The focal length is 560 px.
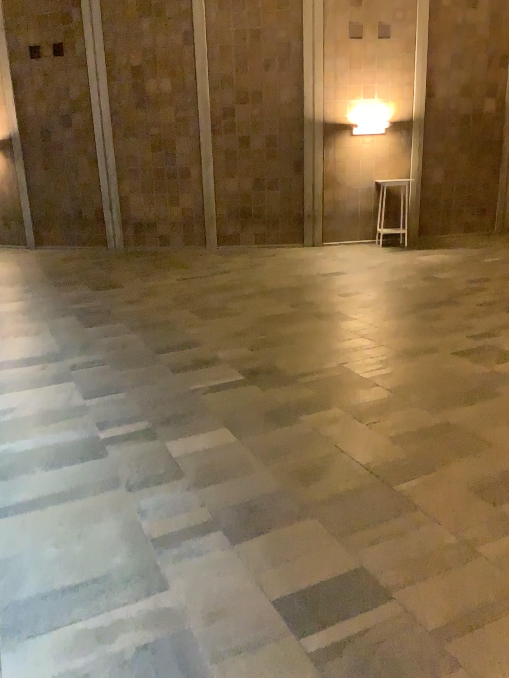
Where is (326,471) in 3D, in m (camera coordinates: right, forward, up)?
(0.38, 2.92, -0.73)

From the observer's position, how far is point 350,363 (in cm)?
449

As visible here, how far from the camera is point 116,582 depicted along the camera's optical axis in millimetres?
2168

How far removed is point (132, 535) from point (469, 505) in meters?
1.52

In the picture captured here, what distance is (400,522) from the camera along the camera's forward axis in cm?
248

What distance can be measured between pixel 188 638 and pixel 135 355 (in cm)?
316

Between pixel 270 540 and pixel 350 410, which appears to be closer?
pixel 270 540

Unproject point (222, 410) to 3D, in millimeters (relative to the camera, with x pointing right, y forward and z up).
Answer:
(-203, 3715, -522)

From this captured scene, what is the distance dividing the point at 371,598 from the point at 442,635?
27 centimetres

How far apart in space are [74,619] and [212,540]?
2.05 ft

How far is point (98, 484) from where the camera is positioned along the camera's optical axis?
2.86 meters

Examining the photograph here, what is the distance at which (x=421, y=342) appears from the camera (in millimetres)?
4953

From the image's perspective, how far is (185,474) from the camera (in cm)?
294

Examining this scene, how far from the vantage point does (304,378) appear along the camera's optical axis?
419 cm

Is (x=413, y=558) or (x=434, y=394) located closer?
(x=413, y=558)

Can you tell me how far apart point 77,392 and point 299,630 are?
2670mm

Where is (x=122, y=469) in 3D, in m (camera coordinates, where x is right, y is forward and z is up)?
(-0.70, 3.01, -0.73)

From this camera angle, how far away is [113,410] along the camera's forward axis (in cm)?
376

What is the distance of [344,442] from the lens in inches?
127

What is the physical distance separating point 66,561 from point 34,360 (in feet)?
9.22
